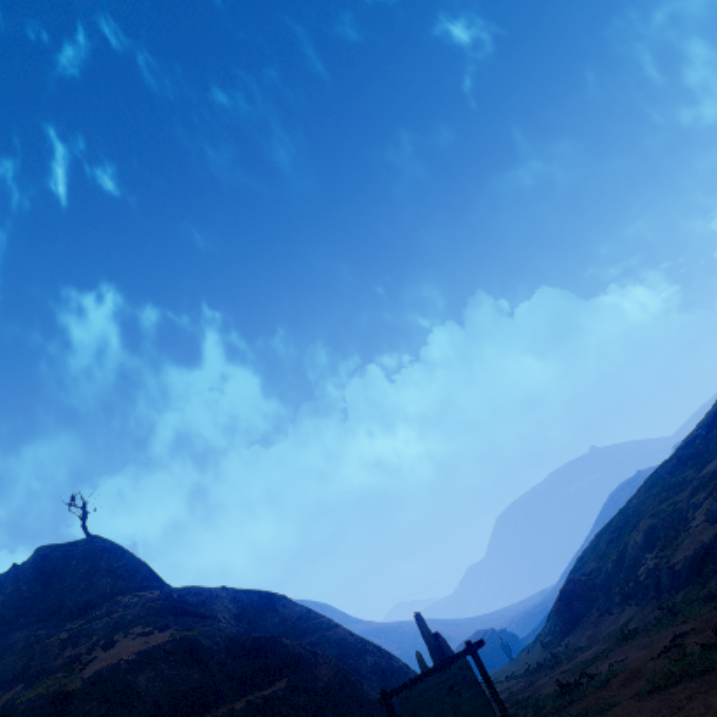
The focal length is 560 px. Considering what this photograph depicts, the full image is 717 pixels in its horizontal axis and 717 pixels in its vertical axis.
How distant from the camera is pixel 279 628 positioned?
37.4m

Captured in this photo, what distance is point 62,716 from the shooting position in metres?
17.3

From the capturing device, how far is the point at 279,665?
19945mm

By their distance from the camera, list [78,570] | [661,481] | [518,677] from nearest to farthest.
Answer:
[518,677]
[78,570]
[661,481]

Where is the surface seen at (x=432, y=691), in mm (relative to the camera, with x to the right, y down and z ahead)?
(1604, 7562, 13344)

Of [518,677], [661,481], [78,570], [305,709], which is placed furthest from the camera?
[661,481]

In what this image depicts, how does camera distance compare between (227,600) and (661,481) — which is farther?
(661,481)

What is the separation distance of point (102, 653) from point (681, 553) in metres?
26.9

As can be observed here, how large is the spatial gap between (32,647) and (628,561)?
113 feet

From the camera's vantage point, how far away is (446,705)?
13.1 metres

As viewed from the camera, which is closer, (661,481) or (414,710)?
(414,710)

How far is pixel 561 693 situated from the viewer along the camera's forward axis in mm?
16897

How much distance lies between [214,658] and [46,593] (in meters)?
24.4

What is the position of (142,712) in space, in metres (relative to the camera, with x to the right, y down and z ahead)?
(-6.69, 10.78, 17.43)

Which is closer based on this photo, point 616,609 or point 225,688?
point 225,688

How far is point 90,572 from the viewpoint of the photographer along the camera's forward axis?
38561mm

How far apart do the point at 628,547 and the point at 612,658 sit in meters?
20.3

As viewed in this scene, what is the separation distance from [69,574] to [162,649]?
23104 mm

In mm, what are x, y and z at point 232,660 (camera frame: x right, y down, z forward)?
(-4570, 10599, 20214)

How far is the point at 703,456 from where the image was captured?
43.6 m

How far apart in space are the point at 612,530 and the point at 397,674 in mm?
23223

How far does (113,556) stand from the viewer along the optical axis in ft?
132

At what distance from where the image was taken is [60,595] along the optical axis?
36.0m
